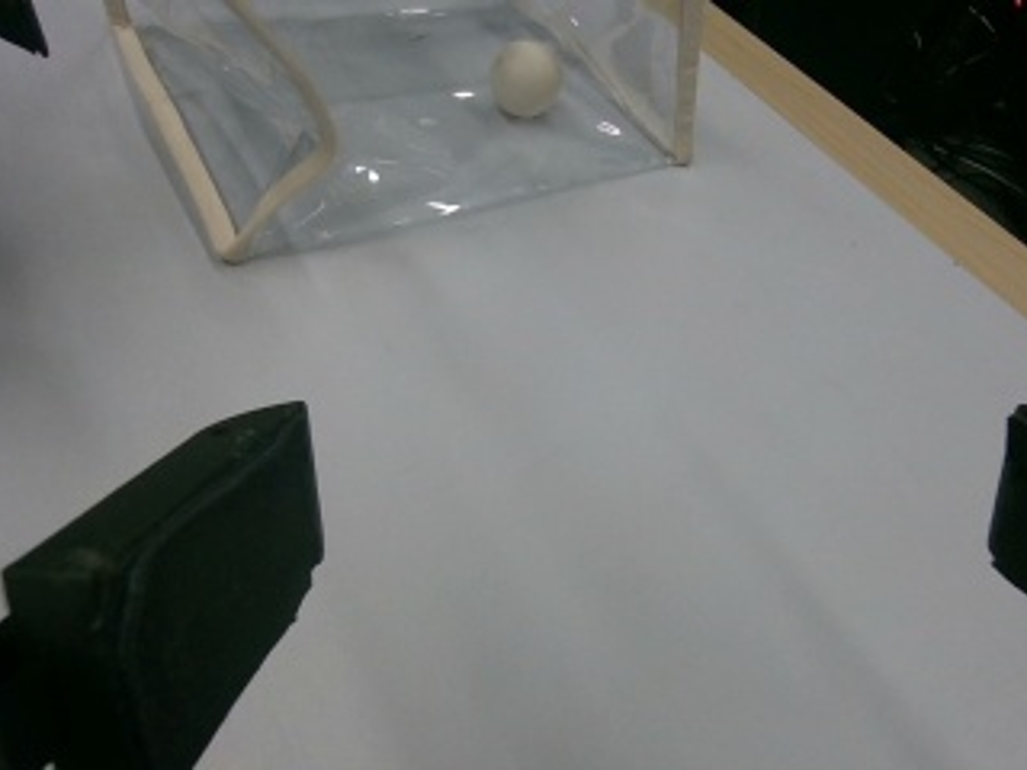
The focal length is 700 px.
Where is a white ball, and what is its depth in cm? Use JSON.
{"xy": [527, 72], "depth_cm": 37.3}
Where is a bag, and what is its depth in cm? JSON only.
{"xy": [335, 136], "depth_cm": 26.9}
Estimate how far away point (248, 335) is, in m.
0.27
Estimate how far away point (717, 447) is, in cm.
27.5
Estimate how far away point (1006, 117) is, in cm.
172.9
